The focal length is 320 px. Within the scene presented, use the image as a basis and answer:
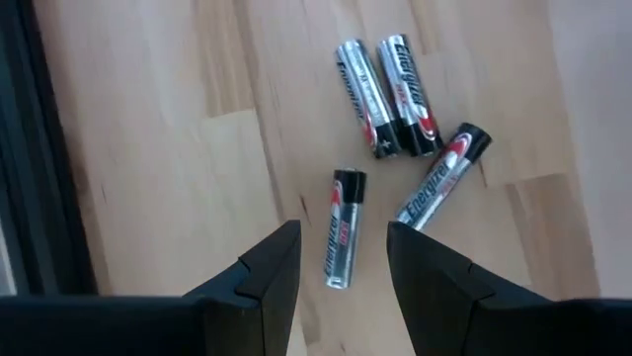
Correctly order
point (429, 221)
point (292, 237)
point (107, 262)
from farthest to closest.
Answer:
point (107, 262) → point (429, 221) → point (292, 237)

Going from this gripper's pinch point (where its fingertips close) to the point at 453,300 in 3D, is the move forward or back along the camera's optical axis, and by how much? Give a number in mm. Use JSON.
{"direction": "back", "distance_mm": 45}

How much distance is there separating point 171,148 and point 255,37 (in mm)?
65

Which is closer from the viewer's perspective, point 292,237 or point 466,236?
point 292,237

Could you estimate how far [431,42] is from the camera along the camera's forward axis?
0.139 metres

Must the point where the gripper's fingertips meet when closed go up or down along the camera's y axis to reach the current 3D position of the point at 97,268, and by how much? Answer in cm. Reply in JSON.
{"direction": "down", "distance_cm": 2.3}

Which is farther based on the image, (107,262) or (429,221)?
(107,262)

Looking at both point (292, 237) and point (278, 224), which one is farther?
point (278, 224)

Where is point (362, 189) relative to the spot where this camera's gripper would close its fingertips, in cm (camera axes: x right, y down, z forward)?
(0.9, -1.6, 2.7)

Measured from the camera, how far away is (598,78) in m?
0.133

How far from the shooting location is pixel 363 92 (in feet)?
0.429

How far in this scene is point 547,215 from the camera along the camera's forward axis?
0.136 meters

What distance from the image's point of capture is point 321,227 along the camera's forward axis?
144mm

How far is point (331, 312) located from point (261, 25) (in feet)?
0.441

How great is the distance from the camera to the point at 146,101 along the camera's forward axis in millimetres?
150

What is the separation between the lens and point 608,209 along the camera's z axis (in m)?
0.134

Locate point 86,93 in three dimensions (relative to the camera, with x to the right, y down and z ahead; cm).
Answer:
(-11.2, -4.2, 15.2)

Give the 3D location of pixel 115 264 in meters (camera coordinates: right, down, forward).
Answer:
(-0.098, 0.040, 0.153)

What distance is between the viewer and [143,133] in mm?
150

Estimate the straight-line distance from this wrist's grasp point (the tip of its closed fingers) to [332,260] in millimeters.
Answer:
32

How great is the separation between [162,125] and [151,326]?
133 millimetres

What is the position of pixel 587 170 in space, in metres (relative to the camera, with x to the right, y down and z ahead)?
(0.114, -0.005, 0.134)

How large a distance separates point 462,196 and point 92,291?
17.8cm

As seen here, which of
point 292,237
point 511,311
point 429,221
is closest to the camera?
point 511,311

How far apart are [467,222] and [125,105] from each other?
0.166 meters

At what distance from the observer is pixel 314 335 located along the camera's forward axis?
14.5 centimetres

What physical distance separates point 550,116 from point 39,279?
0.767 feet
